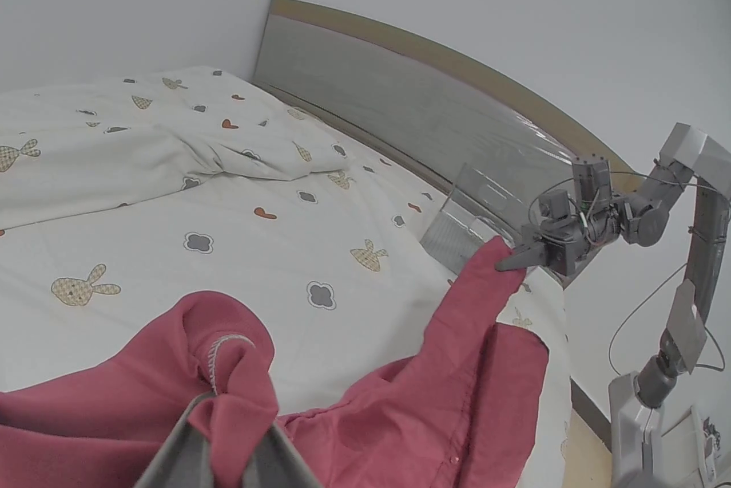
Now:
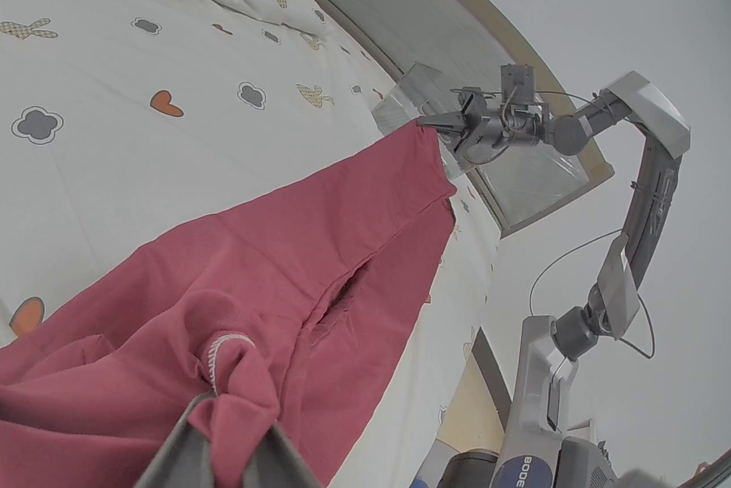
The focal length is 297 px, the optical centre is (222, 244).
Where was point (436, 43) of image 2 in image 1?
[447, 126]
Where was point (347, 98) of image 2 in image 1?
[395, 238]
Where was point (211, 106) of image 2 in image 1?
[292, 332]
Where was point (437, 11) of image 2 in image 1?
[437, 94]
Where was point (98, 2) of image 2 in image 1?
[142, 222]
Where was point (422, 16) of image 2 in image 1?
[425, 105]
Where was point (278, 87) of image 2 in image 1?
[337, 267]
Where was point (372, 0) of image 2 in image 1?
[373, 103]
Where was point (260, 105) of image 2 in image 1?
[332, 303]
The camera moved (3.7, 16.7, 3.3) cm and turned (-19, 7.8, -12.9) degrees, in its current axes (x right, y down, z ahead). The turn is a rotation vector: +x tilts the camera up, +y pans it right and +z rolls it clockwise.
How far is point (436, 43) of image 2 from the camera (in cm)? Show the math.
Match in image 1: (447, 126)
Lens distortion: too large to triangulate
Depth by eye ≈ 69.0 cm
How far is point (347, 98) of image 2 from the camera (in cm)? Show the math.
Match in image 1: (395, 238)
Lens distortion: too large to triangulate
Depth by eye ≈ 53.4 cm
